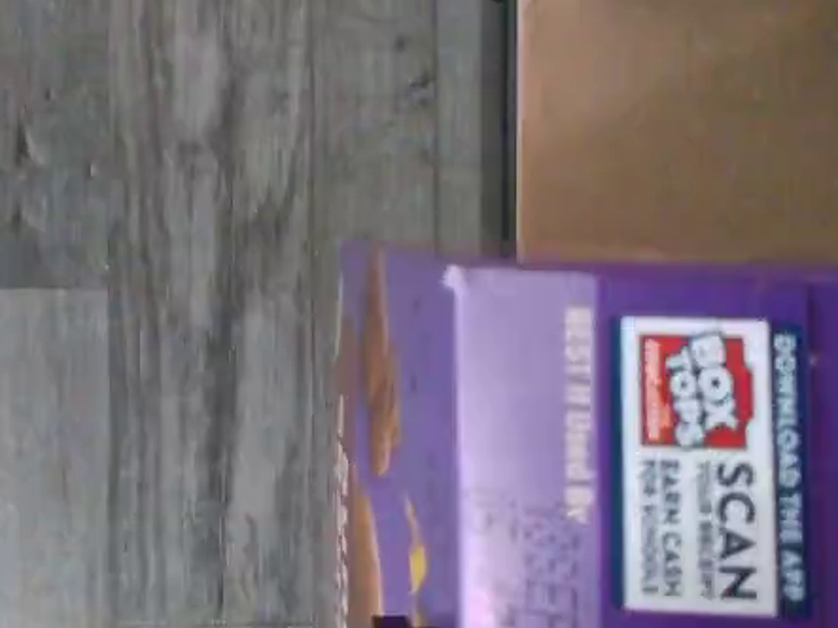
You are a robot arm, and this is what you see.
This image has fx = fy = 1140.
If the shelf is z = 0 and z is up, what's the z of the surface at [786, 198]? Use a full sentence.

Relative to the shelf, the height of the surface at [786, 198] is 0.0cm.

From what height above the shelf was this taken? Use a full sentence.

The camera is 35.9cm above the shelf.

